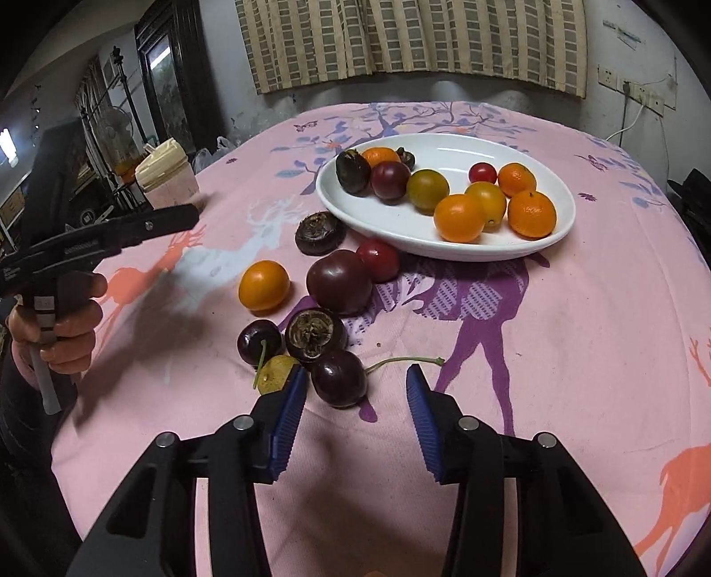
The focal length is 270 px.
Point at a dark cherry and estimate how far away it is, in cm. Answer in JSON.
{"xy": [339, 381], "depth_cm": 13.0}
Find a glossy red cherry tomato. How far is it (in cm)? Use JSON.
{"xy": [381, 259], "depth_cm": 18.2}
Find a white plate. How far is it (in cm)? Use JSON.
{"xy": [361, 211], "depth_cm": 24.3}
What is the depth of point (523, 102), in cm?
68.0
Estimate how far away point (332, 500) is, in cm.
10.5
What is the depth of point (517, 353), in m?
0.141
